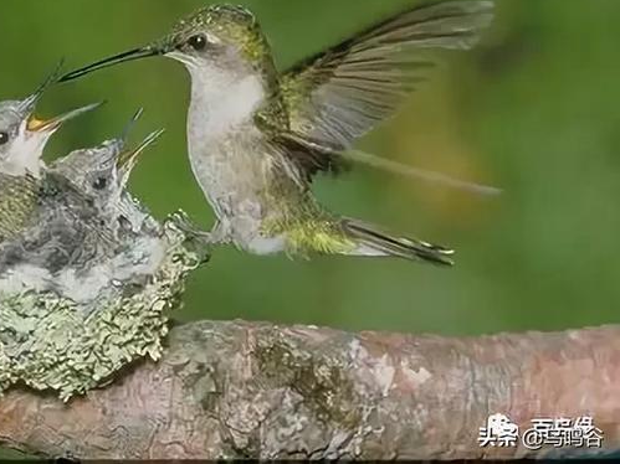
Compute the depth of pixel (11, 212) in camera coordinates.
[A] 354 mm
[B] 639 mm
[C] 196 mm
A
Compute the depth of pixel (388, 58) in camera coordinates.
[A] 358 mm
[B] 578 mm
A
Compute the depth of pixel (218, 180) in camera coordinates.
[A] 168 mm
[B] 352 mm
B
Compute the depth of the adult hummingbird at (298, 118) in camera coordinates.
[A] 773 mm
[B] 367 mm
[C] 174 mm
B
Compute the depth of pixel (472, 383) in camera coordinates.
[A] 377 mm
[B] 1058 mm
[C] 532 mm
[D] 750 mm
A
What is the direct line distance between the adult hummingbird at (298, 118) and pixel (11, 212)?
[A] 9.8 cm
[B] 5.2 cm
B
